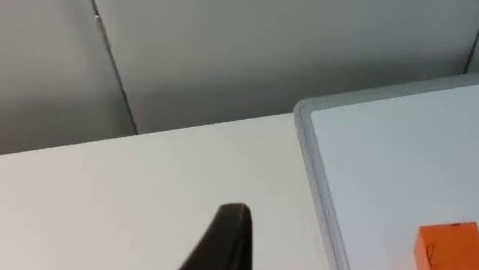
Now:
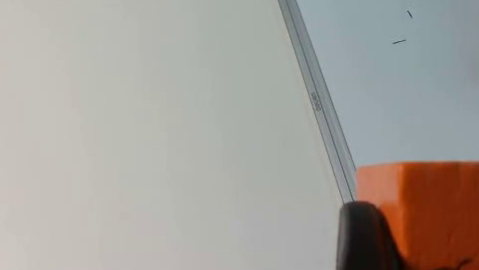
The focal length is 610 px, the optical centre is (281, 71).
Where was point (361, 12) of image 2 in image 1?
[412, 251]
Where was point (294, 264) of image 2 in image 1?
out of view
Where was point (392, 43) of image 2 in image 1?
out of view
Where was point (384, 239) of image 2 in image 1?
on the gripper
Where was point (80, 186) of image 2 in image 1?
out of view
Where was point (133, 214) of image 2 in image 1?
out of view
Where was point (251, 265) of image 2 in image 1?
out of view
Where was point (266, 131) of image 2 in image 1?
out of view
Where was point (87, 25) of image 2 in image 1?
[105, 247]
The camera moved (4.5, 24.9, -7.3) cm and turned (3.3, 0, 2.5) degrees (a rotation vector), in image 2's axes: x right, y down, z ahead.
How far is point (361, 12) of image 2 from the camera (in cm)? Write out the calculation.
In image 1: (412, 251)
Lens distortion: small
With the camera's turn undone = (412, 251) rotated by (-3.3, 0, -2.5) degrees = (423, 284)
Shift in y = 284 - 12 = 272 px
Pixels from centre = 284 - 71 = 213 px
Depth = (focal length × move down - pixels from centre × move ahead) / shift = (610 × 24.9 - 213 × (-7.3)) / 272 = (15189 - (-1554.9)) / 272 = 16743.9 / 272 = 61.6 cm
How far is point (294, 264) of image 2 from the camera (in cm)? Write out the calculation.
In image 1: out of view, so can't triangulate
Depth by eye ≈ 44.5 cm
